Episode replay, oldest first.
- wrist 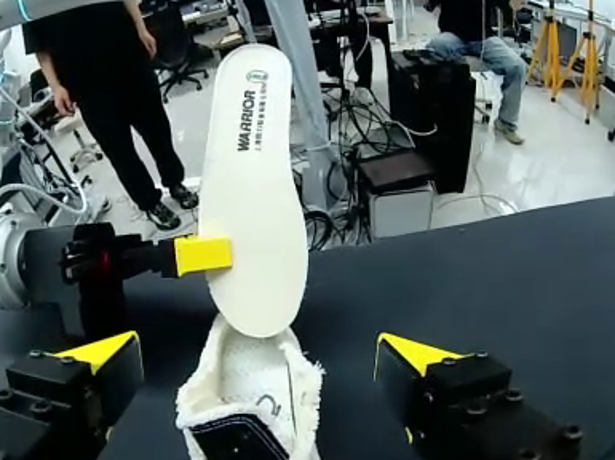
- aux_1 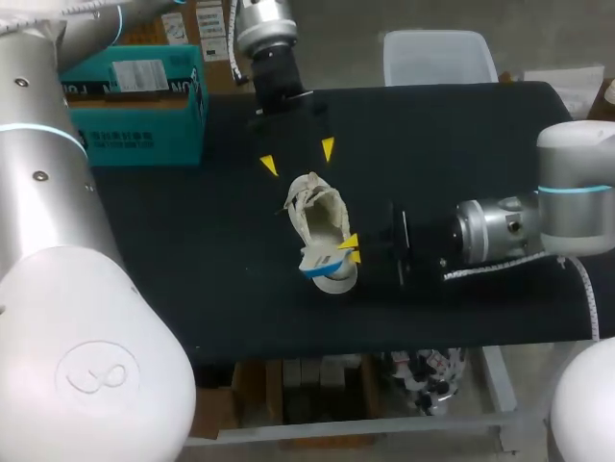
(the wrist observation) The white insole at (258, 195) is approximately 7.0 cm in width.
